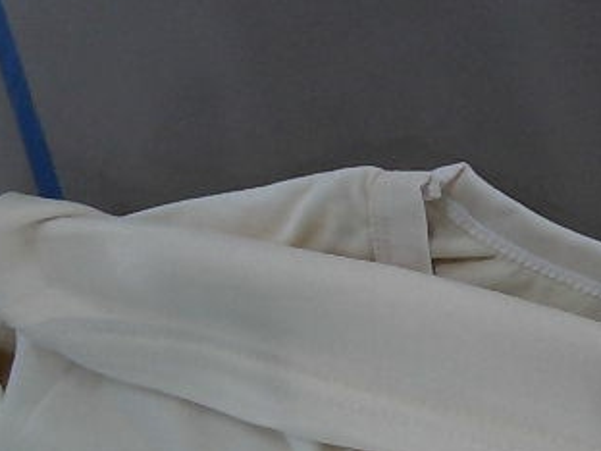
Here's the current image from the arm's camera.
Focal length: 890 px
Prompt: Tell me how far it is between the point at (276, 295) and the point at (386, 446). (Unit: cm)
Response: 5.8 cm

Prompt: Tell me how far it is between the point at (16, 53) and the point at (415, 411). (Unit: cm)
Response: 18.9 cm

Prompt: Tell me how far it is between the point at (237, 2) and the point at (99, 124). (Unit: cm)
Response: 6.7 cm

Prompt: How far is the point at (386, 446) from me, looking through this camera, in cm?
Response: 26.8 cm

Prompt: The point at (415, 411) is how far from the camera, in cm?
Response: 26.2 cm

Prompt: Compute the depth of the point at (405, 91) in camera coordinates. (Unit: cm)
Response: 27.1 cm

